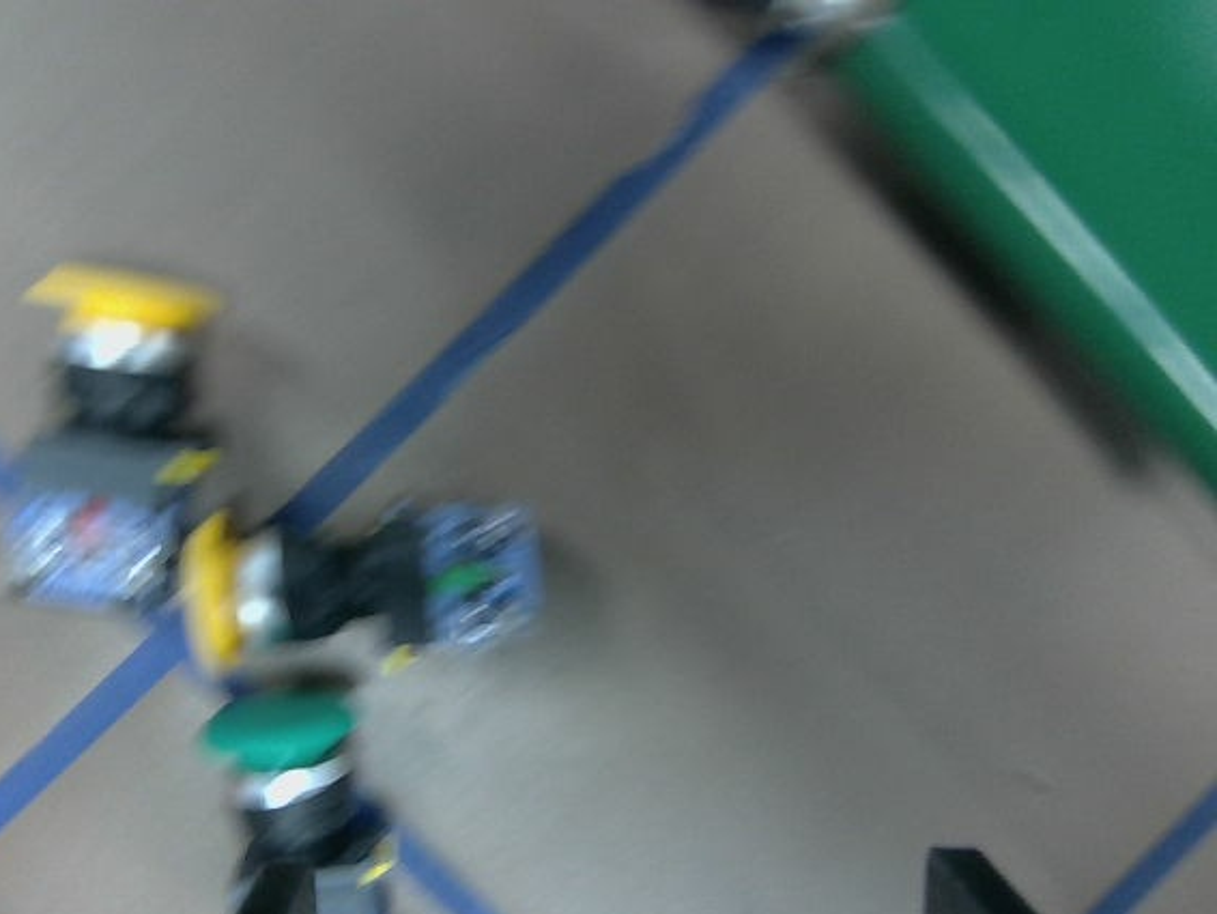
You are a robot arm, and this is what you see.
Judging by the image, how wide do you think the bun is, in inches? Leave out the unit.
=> No bun in view.
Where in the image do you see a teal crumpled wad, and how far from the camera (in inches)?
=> Not found.
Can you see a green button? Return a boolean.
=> True
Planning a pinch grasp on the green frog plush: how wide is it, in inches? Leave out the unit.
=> No green frog plush in view.
